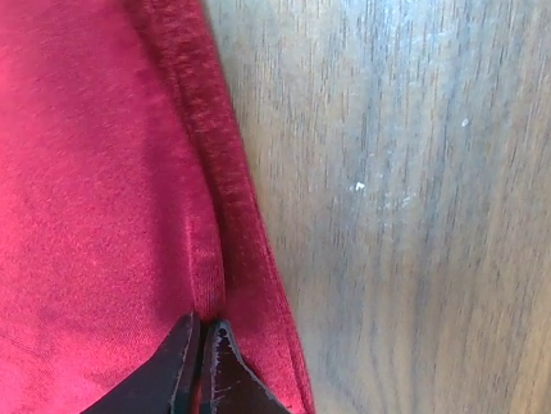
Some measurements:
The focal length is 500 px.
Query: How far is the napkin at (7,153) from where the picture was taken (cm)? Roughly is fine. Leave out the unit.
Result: 13
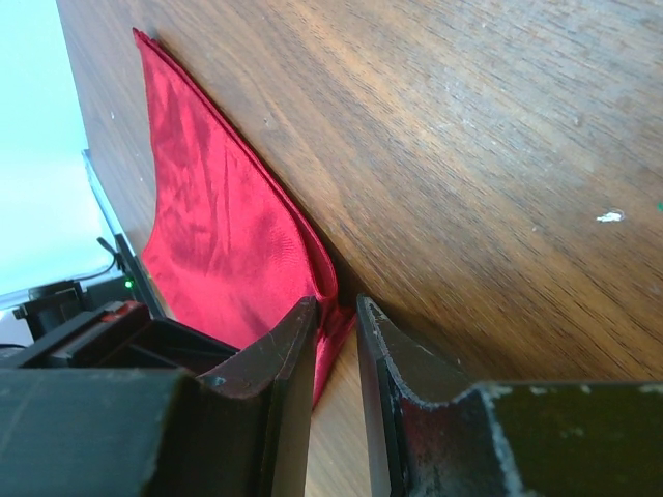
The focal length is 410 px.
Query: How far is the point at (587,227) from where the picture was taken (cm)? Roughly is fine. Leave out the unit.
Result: 8
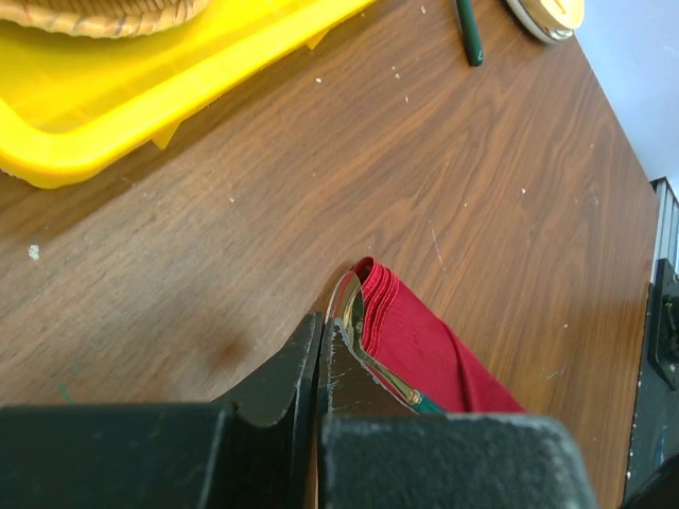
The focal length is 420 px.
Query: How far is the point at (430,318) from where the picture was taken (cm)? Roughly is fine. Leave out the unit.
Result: 28
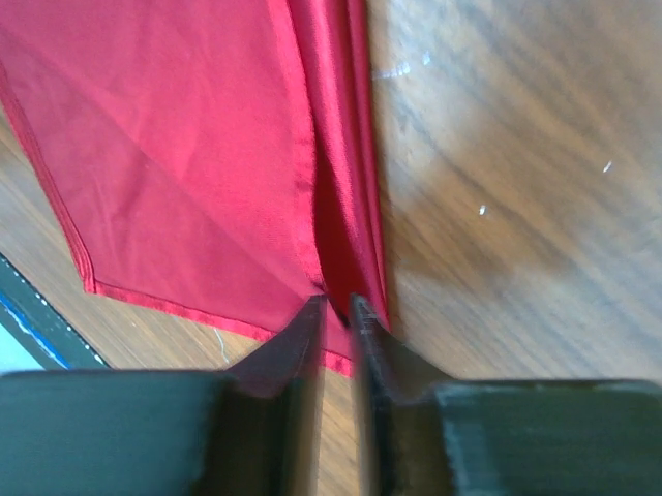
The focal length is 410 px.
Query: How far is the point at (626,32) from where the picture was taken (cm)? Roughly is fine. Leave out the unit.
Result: 10
